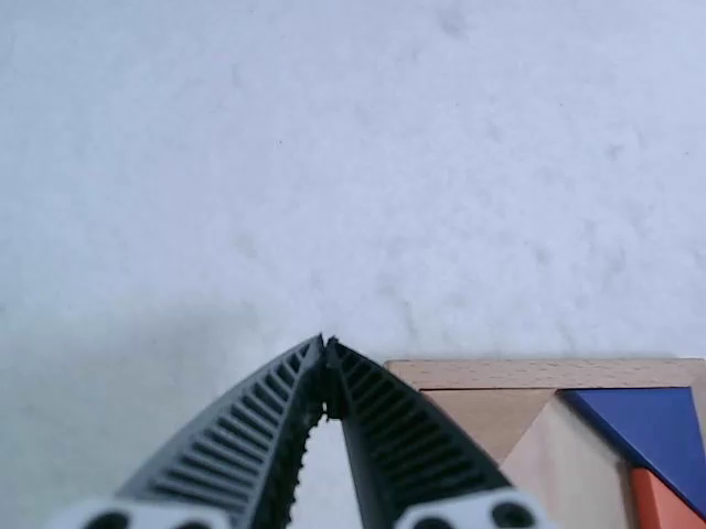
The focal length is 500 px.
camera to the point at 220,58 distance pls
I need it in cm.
19.5 centimetres
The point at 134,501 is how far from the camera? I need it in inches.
2.9 inches
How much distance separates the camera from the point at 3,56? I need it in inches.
7.0 inches
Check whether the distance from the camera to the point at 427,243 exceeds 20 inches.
No
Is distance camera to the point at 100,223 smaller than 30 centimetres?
Yes
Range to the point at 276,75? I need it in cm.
19.7 centimetres
